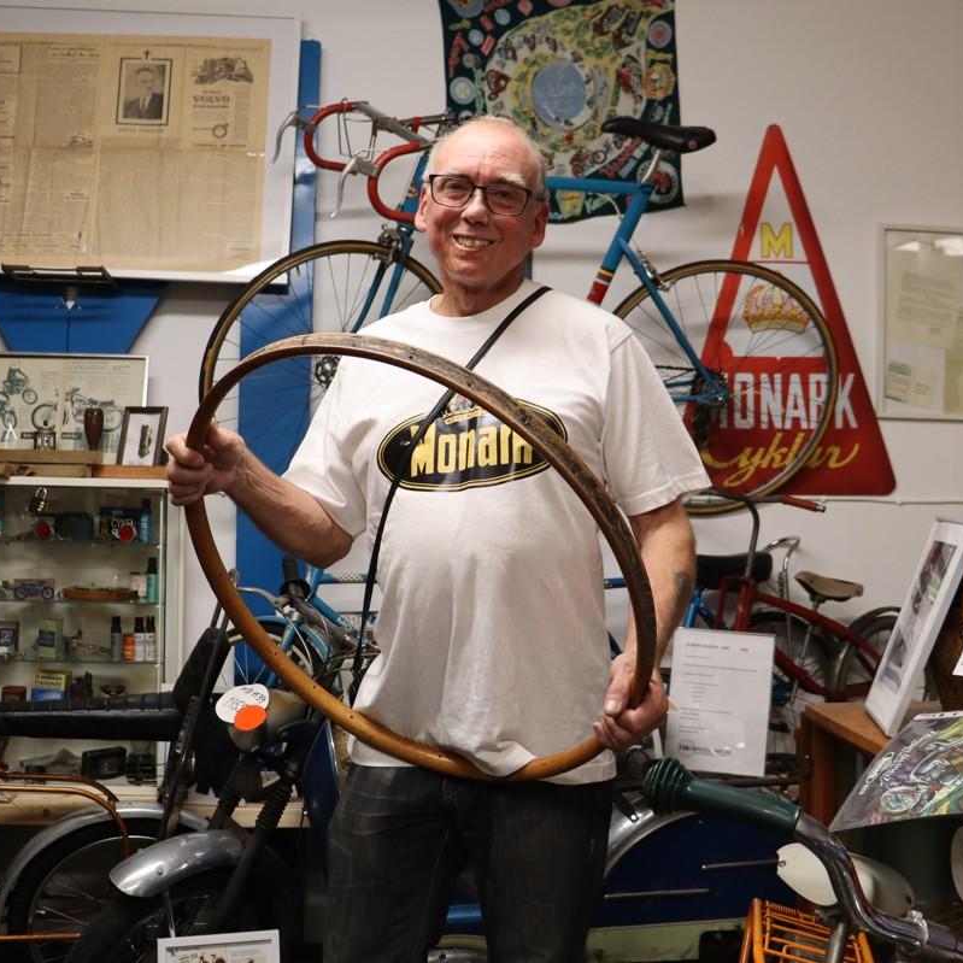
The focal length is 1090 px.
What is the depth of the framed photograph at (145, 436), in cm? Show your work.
Opposite edges: (142, 406), (142, 466)
Physical size ≈ 17.3 cm
Apparent size = 466 - 406 = 60 px
Distance from the camera = focal length * physical size / apparent size = 1090 * 17.3 / 60 = 314.3 cm
